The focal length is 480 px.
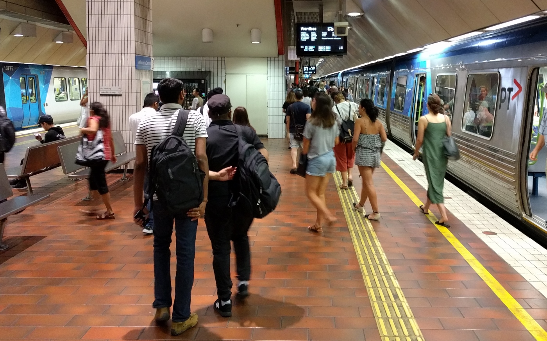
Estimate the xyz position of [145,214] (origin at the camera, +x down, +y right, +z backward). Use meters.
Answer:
(0.30, -0.89, -3.33)

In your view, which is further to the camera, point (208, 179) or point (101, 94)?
point (101, 94)

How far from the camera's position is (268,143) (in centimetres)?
1388

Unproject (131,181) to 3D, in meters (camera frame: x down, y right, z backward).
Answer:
(0.20, -2.53, -8.52)

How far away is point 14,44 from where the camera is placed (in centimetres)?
1533

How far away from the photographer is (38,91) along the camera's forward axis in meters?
17.7

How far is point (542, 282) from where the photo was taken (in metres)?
4.21

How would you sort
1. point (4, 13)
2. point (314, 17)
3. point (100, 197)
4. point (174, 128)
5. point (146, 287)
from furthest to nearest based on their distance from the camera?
point (314, 17), point (4, 13), point (100, 197), point (146, 287), point (174, 128)

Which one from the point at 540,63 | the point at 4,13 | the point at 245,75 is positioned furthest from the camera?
the point at 245,75

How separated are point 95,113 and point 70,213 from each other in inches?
58.3

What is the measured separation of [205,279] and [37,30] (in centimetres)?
1452

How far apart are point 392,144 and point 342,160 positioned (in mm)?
6611

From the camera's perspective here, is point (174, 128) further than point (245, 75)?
No

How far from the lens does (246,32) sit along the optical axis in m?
12.1

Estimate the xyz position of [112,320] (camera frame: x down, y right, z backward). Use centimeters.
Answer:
(109, -117, -349)

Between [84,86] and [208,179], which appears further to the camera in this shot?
[84,86]

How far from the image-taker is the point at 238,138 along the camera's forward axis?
3574 mm

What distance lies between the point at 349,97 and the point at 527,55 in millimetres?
15083

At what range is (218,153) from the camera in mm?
3504

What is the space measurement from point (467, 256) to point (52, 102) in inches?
701

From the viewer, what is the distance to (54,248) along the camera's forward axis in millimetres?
5078

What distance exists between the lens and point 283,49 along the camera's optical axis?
13.5 metres

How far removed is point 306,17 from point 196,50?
910 cm
